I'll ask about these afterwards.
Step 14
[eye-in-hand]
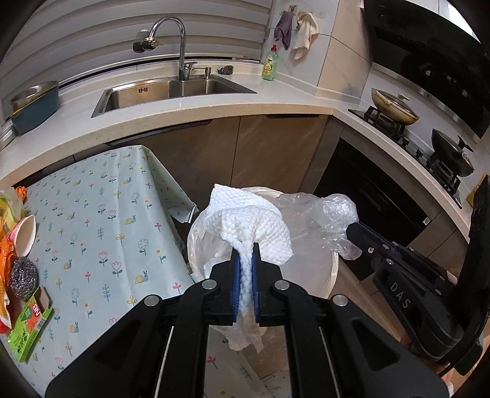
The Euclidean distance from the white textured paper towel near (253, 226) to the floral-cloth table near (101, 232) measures 9.7 inches.
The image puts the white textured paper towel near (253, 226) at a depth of 5.4 inches.
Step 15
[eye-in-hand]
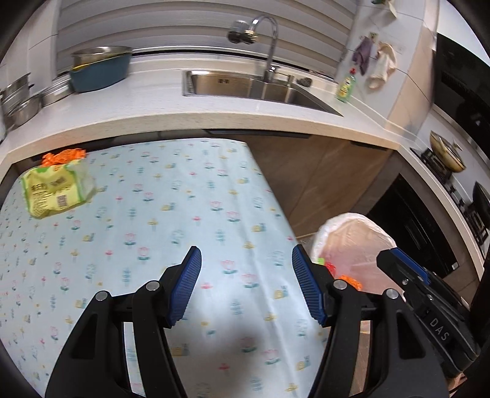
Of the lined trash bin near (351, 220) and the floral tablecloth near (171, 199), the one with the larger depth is the lined trash bin.
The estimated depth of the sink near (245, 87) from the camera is 30.8 inches.
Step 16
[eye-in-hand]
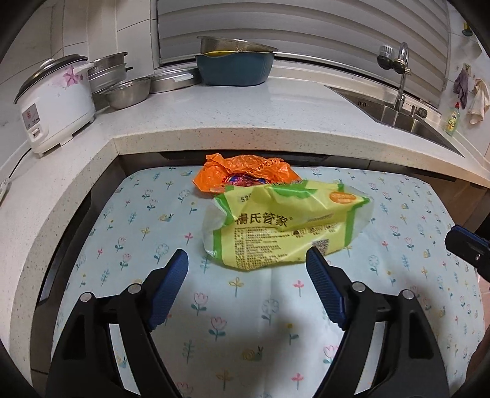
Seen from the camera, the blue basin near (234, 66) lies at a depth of 17.5 inches.
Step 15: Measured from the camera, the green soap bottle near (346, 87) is 31.7 inches away.
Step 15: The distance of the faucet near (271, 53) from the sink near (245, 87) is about 8.4 inches.
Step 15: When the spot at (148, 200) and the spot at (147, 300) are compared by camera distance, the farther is the spot at (148, 200).
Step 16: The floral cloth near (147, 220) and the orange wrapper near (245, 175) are 6.2 inches apart.
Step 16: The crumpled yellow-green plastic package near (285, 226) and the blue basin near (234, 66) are 19.4 inches apart.
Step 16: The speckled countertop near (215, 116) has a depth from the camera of 12.0 inches.
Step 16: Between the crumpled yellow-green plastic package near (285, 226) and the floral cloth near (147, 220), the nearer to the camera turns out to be the crumpled yellow-green plastic package.
